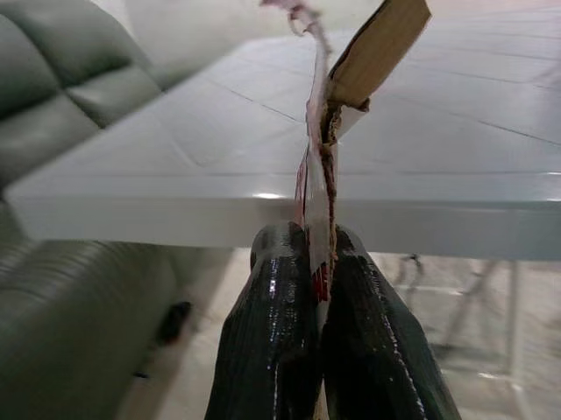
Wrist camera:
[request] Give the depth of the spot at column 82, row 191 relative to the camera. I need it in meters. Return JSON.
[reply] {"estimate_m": 0.270}
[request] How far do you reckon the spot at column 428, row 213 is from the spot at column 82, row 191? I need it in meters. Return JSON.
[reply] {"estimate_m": 0.245}
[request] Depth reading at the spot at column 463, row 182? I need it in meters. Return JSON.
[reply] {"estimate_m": 0.205}
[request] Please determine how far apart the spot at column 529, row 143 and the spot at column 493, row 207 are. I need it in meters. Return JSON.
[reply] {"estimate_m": 0.084}
